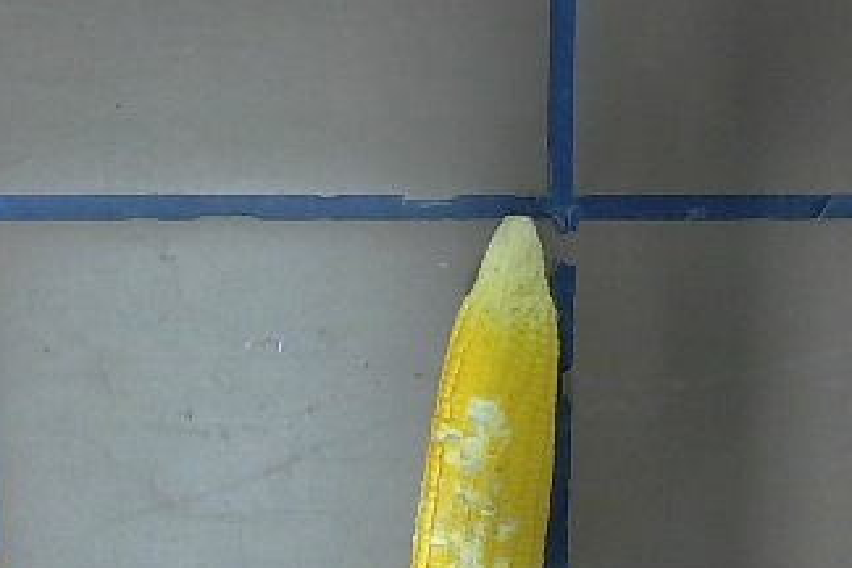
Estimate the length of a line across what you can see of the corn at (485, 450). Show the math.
Actual span ≈ 4.4 cm
Endpoints: (430, 443), (550, 460)
Span in pixels = √((550 - 430)² + (460 - 443)²) = 121 px
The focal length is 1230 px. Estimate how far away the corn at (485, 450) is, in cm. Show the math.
Depth = focal length × actual span / span in pixels = 1230 × 4.4 / 121 = 44.7 cm
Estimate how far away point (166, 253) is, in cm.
47.7
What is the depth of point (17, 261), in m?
0.478
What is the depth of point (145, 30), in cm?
45.9
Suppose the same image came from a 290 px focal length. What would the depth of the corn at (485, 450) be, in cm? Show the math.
Depth = focal length × actual span / span in pixels = 290 × 4.4 / 121 = 10.5 cm
